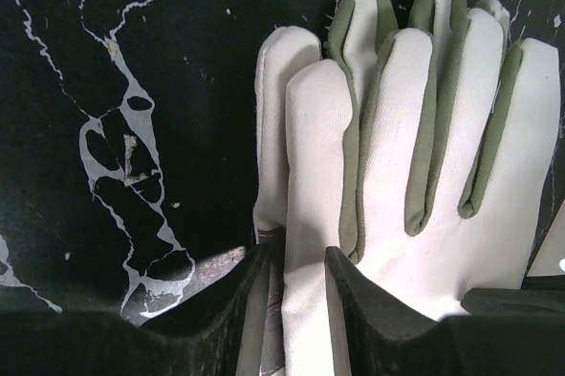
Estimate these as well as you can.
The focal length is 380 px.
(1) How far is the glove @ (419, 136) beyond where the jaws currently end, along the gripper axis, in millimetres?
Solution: 37 millimeters
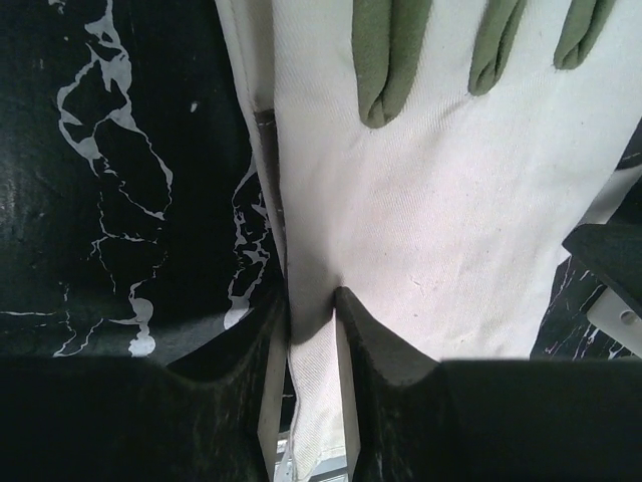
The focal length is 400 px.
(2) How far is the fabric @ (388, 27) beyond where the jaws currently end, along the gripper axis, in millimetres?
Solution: 36 millimeters
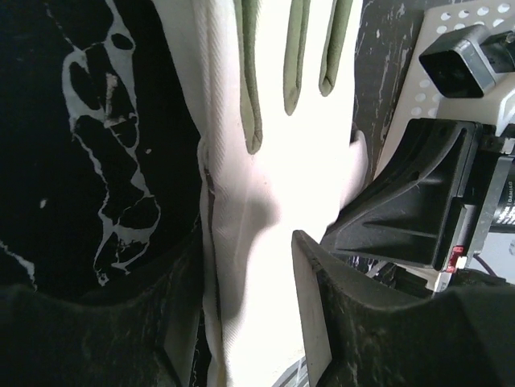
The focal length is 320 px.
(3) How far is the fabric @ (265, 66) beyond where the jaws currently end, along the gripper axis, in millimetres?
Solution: 30 millimeters
